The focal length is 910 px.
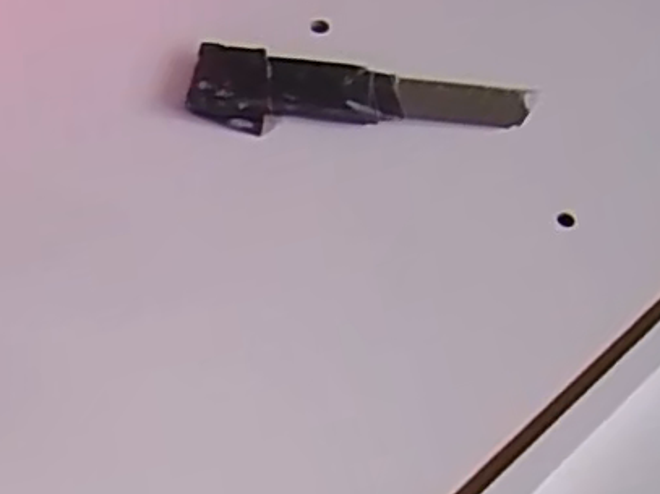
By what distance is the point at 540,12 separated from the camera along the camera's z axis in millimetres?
505

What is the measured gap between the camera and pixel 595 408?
220 millimetres

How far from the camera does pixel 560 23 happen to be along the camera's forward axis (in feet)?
1.62

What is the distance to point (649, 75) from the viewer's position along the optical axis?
0.43m

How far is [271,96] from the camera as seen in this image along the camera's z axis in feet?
0.84

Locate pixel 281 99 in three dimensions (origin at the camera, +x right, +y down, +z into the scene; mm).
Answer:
(-14, -41, 257)

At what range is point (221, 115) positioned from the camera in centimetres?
25.4

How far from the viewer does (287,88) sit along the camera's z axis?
25.9 cm

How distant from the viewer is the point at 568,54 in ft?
1.57

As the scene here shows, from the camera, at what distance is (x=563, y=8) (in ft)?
1.64

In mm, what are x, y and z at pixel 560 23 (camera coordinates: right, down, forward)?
(116, -115, 495)

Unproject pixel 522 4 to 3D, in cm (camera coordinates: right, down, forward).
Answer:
(10.2, -13.2, 51.7)
